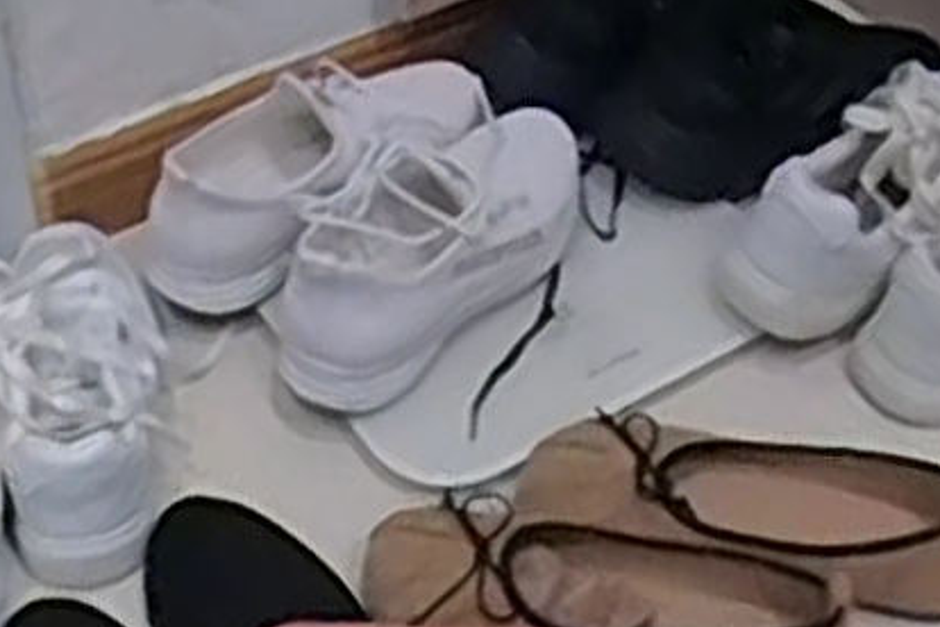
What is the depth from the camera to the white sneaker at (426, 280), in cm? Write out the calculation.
Opposite edges: (279, 375), (568, 128)
Physical span across the view ≈ 22.1 cm
Span in pixels = √((568 - 279)² + (375 - 128)²) = 380 px
Focal length ≈ 1660 px
Distance from the camera = focal length · physical span / span in pixels = 1660 · 22.1 / 380 = 96.5 cm
